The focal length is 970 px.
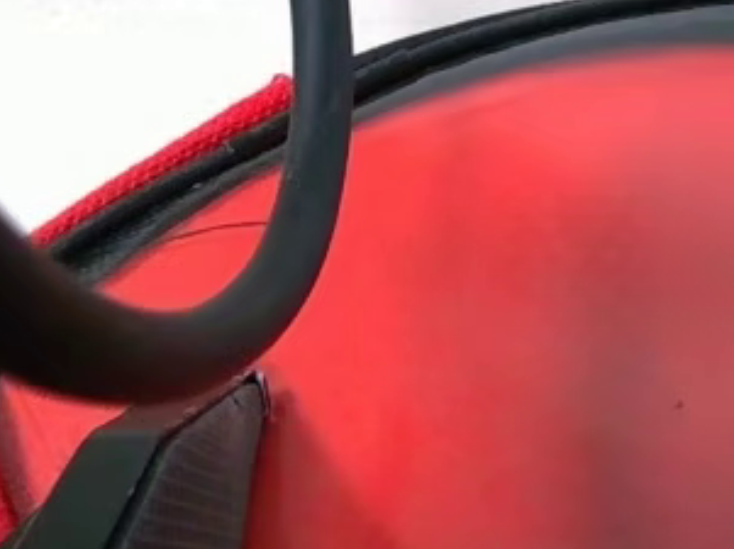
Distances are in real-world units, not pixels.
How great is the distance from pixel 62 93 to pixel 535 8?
0.227 ft

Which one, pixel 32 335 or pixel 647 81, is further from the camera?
pixel 647 81

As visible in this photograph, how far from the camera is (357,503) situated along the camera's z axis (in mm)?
97

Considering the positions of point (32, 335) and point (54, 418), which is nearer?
point (32, 335)

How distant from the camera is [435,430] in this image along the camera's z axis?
0.329 ft

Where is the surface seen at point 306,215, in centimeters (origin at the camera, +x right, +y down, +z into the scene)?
(-0.6, -0.6, 9.7)

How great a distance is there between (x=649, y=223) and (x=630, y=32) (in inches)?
1.43

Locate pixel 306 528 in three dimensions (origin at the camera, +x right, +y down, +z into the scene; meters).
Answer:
(-0.006, 0.025, 0.096)

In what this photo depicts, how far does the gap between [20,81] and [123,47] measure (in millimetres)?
15

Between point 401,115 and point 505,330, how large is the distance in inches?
1.15

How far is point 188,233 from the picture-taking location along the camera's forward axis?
11.1 cm

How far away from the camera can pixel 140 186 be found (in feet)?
0.40

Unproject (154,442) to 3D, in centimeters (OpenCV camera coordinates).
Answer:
(-1.7, 1.3, 7.8)

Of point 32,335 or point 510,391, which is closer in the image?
point 32,335

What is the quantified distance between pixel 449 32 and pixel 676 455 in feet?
0.29

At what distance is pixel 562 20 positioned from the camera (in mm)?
145

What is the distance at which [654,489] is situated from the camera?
0.10 meters

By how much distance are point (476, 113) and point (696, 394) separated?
0.04 metres

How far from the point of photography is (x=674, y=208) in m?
0.11

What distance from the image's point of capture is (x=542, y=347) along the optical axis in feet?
0.34

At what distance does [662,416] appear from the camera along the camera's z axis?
100 millimetres
